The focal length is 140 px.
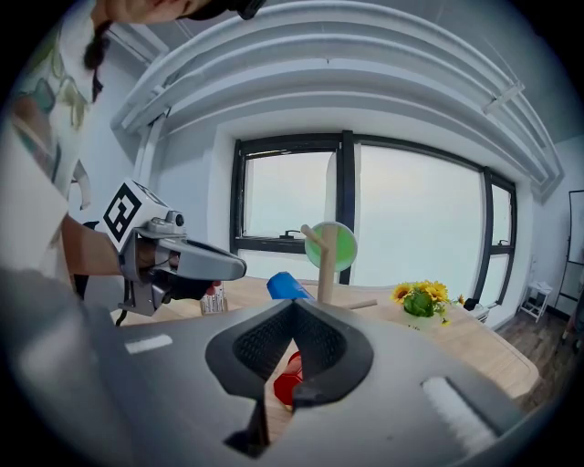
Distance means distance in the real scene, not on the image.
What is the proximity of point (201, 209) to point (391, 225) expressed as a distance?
139.3cm

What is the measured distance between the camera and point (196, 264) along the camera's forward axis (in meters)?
0.127

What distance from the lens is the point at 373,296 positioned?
56.6cm

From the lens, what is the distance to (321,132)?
93.9 centimetres

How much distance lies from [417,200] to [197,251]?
4.448 ft

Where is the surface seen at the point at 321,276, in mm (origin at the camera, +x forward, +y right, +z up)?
(176, 37, -62)

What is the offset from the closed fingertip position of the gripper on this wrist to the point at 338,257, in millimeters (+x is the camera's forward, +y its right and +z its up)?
(75, 67, 16)

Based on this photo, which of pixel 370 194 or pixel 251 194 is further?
pixel 251 194

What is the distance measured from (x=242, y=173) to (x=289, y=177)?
41.2 cm

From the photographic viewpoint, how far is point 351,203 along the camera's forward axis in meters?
0.905

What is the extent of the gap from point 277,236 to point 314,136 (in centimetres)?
86.5

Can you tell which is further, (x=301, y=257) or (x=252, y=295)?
(x=301, y=257)

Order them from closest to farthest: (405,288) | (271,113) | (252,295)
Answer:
(405,288), (252,295), (271,113)

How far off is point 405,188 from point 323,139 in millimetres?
758

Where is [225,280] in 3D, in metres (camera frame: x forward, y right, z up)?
(0.145, -0.079, -0.058)

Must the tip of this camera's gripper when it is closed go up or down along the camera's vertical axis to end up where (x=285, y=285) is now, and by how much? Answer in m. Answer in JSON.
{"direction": "down", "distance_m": 0.036}

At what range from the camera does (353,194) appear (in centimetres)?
89.9

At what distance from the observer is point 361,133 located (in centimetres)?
88.0

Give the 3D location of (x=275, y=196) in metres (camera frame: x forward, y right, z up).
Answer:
(1.120, -0.154, 0.282)

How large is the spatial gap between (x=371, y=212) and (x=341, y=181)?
1.078 ft

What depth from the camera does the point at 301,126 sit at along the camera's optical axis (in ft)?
2.875

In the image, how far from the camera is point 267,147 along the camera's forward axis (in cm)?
102.4

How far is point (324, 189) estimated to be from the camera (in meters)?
1.043

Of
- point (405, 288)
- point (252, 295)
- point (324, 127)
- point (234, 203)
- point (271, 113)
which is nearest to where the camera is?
point (405, 288)

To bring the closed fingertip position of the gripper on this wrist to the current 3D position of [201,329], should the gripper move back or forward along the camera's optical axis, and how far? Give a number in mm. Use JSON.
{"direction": "back", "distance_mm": 58}

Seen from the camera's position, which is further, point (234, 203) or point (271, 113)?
point (234, 203)

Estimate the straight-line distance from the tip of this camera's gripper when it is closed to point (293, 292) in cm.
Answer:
10.4
